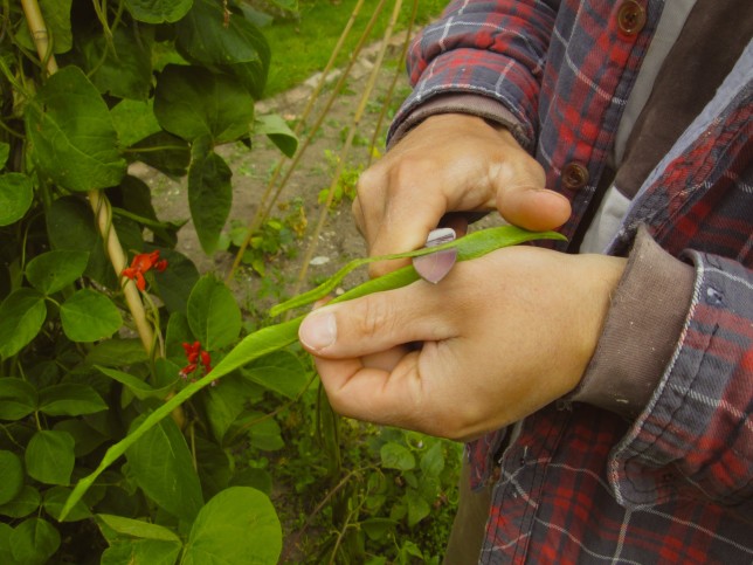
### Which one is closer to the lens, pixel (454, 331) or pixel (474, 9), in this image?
pixel (454, 331)

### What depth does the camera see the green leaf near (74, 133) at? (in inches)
23.6

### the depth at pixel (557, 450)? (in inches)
26.3

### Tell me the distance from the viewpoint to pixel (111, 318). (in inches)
24.6

